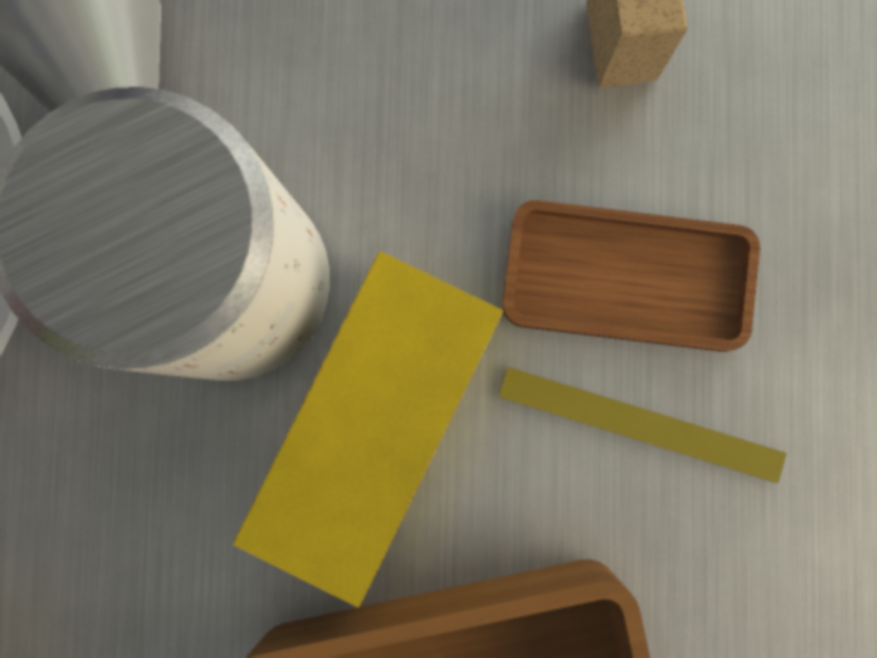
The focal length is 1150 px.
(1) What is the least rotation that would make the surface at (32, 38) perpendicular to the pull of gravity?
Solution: Approx. 33 degrees
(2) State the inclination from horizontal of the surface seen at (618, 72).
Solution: Approx. 90 degrees
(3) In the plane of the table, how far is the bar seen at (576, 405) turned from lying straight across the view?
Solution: Approx. 17 degrees
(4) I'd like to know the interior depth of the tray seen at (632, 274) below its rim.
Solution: Approx. 0.8cm
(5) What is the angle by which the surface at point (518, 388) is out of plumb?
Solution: Approx. 90 degrees
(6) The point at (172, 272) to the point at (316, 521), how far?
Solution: Approx. 9.6cm
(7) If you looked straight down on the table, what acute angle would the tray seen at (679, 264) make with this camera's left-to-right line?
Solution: Approx. 7 degrees
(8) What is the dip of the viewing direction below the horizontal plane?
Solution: Approx. 86 degrees
